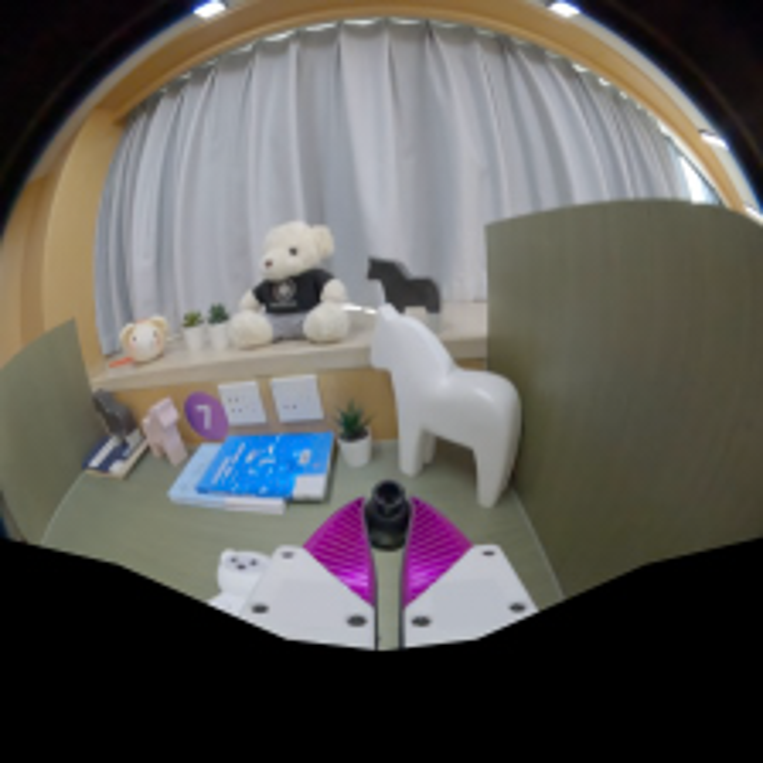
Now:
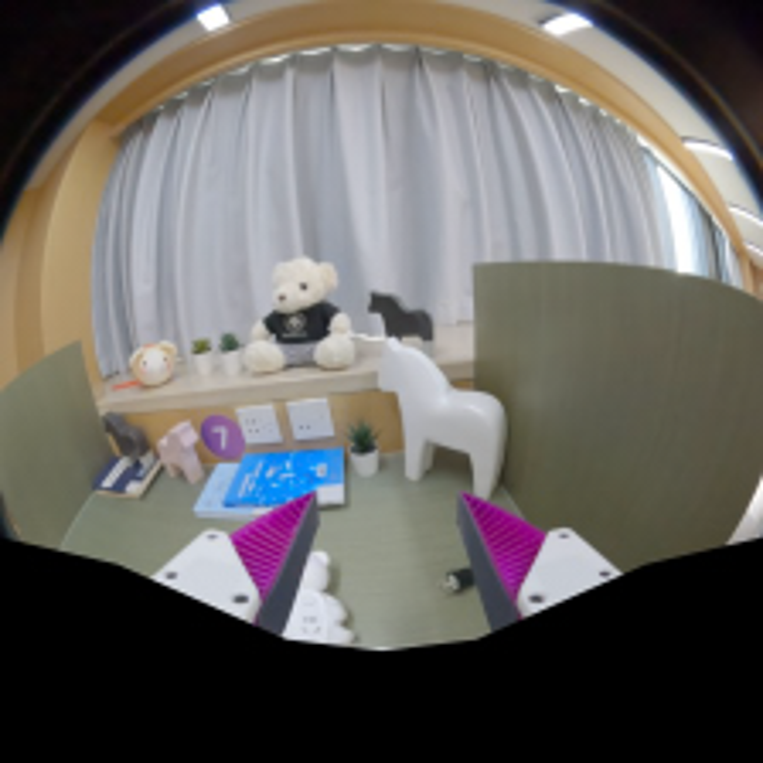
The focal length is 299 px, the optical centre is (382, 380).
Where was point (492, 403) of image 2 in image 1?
[503, 387]
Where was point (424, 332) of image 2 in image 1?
[429, 302]
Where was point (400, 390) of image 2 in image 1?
[393, 367]
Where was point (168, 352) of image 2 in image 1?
[159, 327]
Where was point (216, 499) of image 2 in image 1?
[191, 483]
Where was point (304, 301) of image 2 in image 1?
[294, 267]
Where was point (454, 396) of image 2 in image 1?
[458, 377]
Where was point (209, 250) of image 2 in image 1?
[210, 223]
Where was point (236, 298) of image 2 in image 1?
[238, 271]
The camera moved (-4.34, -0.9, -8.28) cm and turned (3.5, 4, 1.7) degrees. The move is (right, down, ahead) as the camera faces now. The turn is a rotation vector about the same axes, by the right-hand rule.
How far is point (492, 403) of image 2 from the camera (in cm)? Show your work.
Match in image 1: (503, 387)
Lens distortion: too large to triangulate
Depth by eye ≈ 43.7 cm
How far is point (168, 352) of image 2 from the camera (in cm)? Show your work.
Match in image 1: (159, 327)
Lens distortion: too large to triangulate
Depth by eye ≈ 63.8 cm
